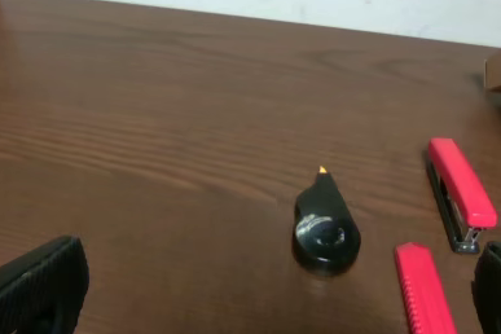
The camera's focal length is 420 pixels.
Operator: What's the minimum gripper opening that fits around the black bottle at (325,231), in meters?
Robot: 0.043 m
Operator: Work out how long the black bottle at (325,231) is. Measure in meters.
Robot: 0.063 m
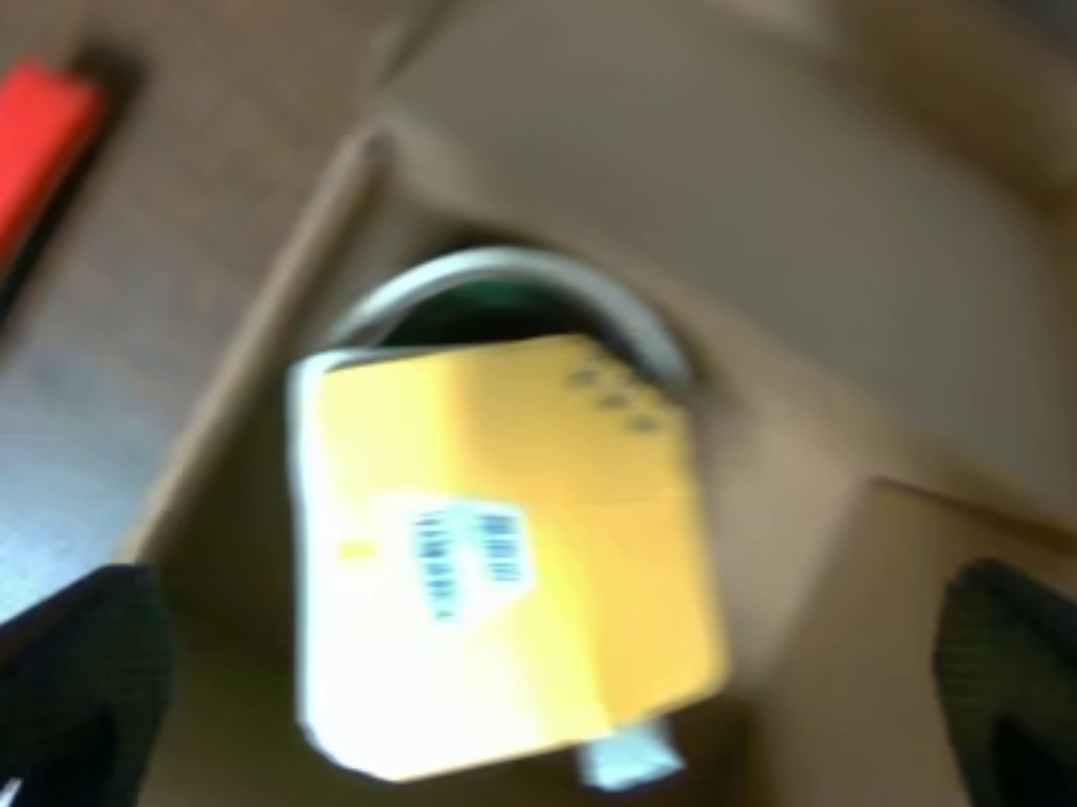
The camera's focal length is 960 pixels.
Operator: What's the minimum gripper opening that fits around the yellow notepad at (509,591), in meters?
Robot: 0.085 m
